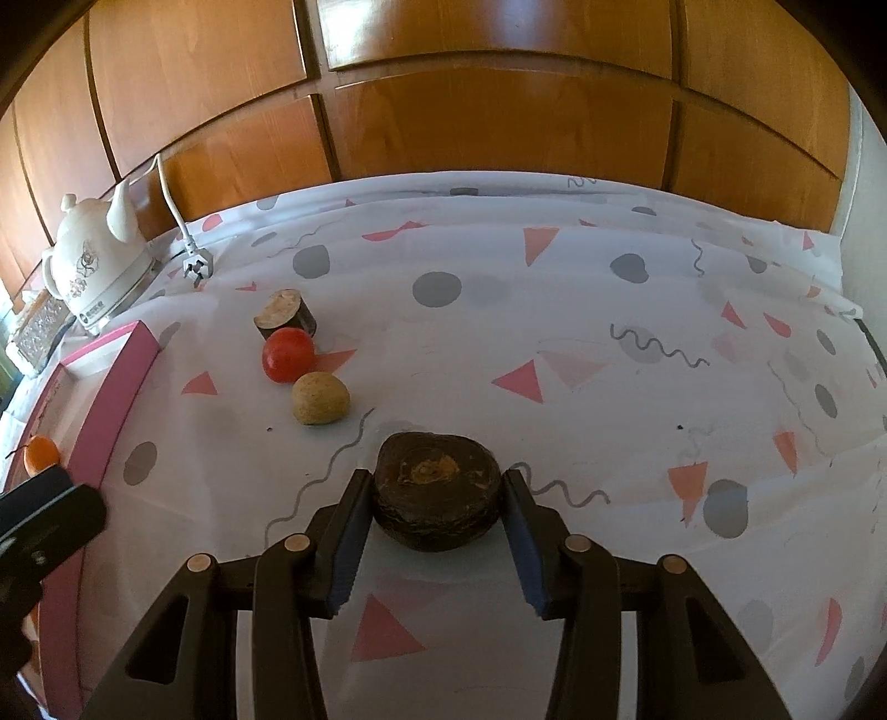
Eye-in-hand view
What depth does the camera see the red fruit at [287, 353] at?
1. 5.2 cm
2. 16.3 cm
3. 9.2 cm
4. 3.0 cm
2

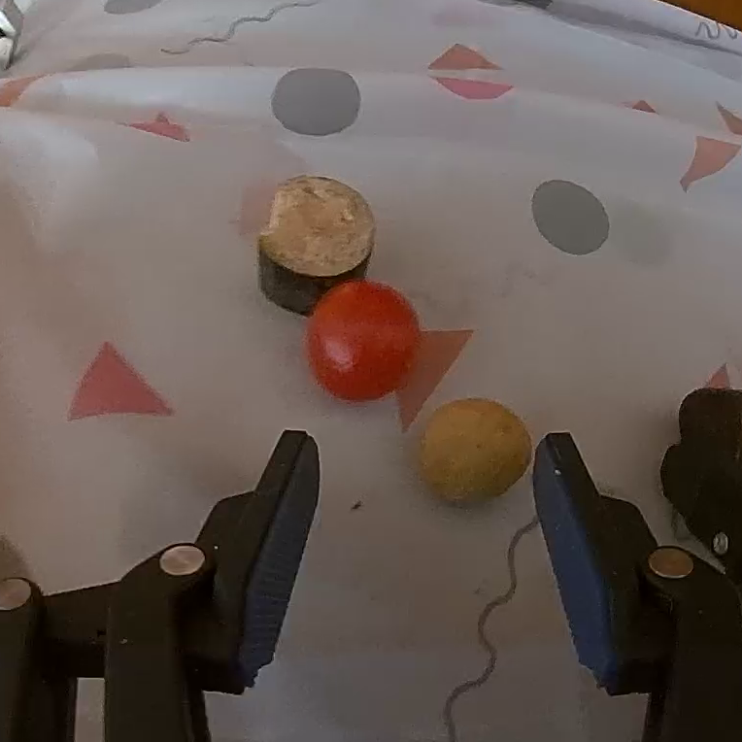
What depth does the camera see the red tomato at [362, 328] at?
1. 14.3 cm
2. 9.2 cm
1

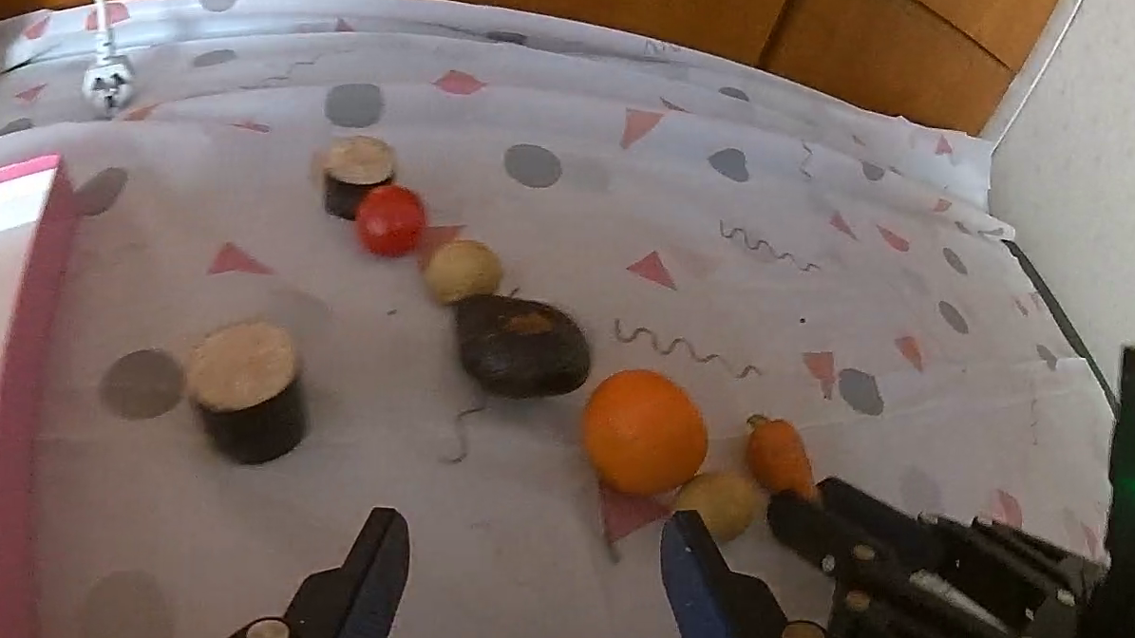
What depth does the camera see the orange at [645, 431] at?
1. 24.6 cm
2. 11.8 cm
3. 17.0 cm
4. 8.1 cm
3

